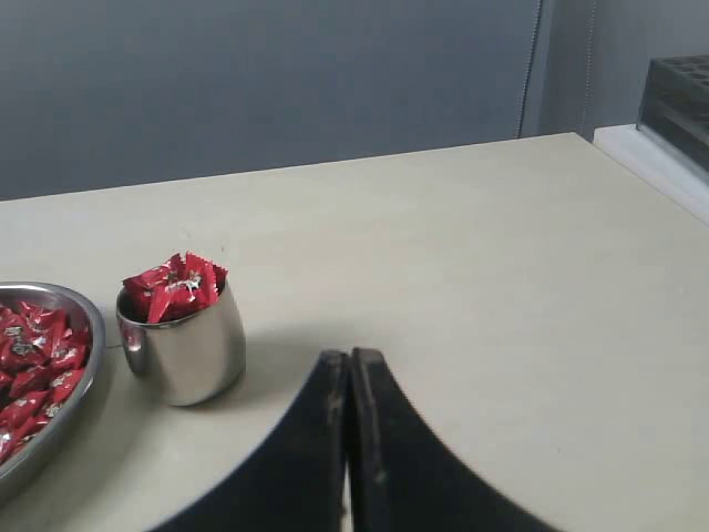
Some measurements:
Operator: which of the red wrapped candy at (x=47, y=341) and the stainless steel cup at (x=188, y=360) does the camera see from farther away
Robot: I'd go with the red wrapped candy.
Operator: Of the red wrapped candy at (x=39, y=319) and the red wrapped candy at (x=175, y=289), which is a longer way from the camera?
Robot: The red wrapped candy at (x=39, y=319) sits farther back.
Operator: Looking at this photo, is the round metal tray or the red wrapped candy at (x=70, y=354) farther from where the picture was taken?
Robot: The red wrapped candy is further.
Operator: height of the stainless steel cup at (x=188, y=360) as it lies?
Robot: It stands 7.4 centimetres high.
